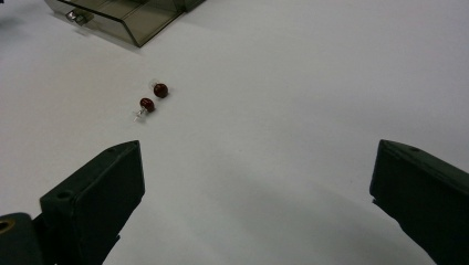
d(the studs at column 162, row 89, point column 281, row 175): 11.5 centimeters.
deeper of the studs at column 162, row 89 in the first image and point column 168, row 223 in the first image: The studs at column 162, row 89 in the first image.
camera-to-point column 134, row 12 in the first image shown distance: 30.0 centimeters.
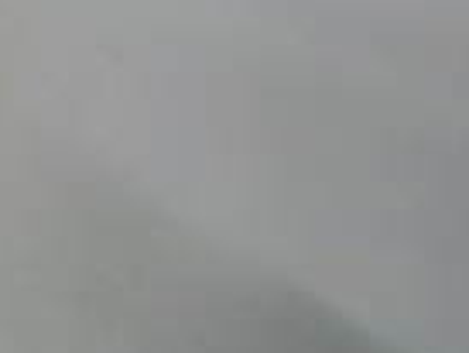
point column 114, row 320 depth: 14.7 centimeters.
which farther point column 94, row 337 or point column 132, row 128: Point column 132, row 128.
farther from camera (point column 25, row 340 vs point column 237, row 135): Point column 237, row 135.
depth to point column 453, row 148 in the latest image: 16.7 centimeters.
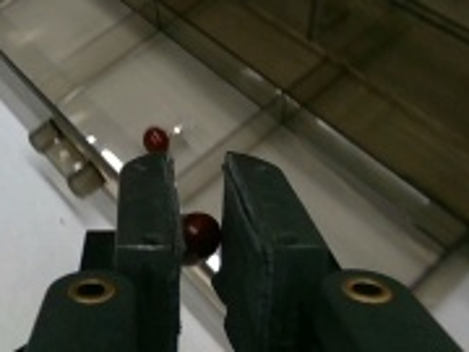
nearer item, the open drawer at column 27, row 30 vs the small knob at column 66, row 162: The small knob.
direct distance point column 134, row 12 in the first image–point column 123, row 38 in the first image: 6.6 centimeters.
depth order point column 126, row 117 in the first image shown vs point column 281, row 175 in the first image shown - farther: Point column 126, row 117 in the first image shown.
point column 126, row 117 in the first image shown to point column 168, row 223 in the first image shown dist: 9.7 centimeters.
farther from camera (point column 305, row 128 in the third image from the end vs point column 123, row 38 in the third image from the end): Point column 123, row 38 in the third image from the end.
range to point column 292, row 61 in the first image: 19.1 centimeters.
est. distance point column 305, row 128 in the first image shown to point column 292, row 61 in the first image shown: 6.8 centimeters.
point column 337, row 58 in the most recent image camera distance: 18.0 centimeters.
